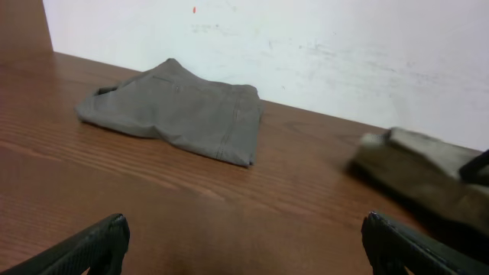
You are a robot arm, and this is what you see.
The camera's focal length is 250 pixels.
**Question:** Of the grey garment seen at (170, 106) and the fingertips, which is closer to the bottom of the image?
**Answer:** the fingertips

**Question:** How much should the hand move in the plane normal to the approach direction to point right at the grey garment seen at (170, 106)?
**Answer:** left: 12.5 cm, down: 6.2 cm

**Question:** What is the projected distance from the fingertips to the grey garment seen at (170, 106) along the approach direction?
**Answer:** ~32.2 cm

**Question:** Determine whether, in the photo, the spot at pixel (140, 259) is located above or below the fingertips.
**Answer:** below

